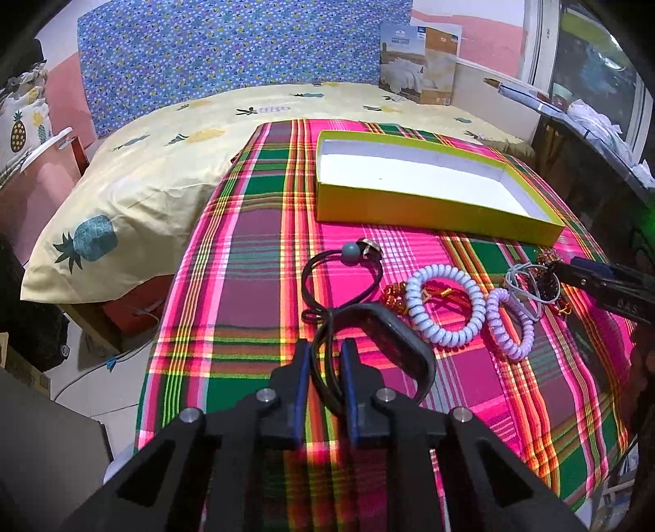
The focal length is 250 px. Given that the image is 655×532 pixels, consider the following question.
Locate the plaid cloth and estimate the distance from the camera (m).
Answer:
[254,254], 0.169 m

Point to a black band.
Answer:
[403,344]

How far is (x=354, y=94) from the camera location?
1036 mm

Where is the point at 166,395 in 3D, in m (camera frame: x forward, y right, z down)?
(0.101, -0.081, 0.059)

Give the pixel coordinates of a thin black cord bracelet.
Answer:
[340, 282]

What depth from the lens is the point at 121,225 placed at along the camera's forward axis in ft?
1.159

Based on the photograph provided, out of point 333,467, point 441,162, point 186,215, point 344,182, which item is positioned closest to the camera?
point 333,467

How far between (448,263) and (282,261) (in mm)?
122

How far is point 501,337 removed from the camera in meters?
0.121

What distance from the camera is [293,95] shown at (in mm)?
962

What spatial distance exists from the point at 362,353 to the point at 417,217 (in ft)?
0.397

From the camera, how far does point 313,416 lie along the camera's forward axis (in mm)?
105

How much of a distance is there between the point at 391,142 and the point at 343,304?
0.245m

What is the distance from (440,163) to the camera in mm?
289

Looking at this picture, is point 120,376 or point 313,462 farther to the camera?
point 120,376

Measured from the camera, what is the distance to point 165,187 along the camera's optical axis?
14.95 inches

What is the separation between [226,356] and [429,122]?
3.335ft

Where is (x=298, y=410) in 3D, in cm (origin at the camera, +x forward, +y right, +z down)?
(6.9, -0.8, 4.0)

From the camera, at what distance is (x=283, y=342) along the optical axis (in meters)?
0.130

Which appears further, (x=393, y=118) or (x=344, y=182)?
(x=393, y=118)
